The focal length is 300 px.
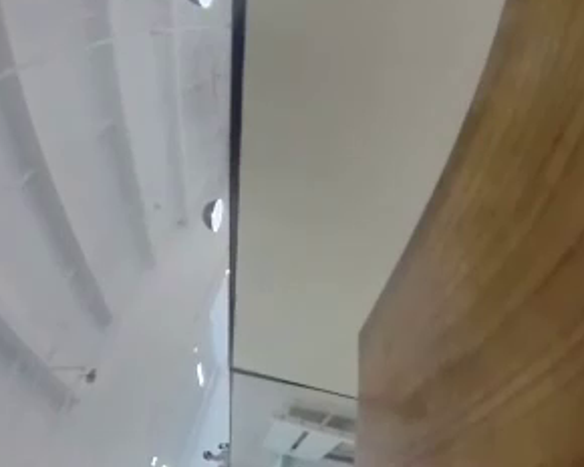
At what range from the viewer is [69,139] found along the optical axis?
302.4cm

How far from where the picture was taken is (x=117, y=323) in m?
3.756

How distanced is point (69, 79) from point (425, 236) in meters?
4.042

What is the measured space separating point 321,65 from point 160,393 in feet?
14.688

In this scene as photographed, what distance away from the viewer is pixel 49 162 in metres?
2.752

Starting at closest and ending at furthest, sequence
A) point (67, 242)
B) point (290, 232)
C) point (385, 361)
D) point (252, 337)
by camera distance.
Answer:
point (385, 361), point (290, 232), point (252, 337), point (67, 242)

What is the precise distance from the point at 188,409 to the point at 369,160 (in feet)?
14.777

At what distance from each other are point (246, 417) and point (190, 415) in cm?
360.9

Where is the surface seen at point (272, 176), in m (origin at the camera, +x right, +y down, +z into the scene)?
(-0.025, -0.078, 0.423)

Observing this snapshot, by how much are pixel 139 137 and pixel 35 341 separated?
3.066 meters

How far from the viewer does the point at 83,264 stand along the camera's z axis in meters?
3.318

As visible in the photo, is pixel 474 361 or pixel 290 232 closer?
pixel 474 361

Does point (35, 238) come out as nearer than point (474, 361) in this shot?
No

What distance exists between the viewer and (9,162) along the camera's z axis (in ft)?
7.654

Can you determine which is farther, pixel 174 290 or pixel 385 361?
pixel 174 290

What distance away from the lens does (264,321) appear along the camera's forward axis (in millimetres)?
601

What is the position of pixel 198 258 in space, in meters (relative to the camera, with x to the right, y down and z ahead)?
(-1.642, 0.402, 5.191)

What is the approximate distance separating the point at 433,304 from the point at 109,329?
4500mm

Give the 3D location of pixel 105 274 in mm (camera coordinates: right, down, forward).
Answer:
(-2558, 457, 3689)

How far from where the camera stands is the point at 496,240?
0.783 feet

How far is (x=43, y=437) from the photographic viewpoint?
2.284 meters

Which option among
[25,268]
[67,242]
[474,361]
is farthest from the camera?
[67,242]

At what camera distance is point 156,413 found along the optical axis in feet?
11.125
